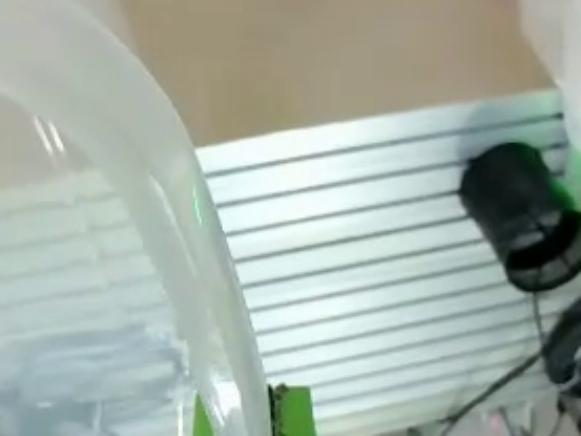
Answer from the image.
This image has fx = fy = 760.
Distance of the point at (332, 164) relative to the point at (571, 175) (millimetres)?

212 mm.

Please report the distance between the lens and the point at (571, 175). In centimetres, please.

63.3 cm.

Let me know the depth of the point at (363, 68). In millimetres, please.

393 mm.

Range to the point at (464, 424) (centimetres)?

84.7 cm.

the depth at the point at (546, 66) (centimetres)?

40.4 cm.

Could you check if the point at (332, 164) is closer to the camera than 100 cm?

Yep.

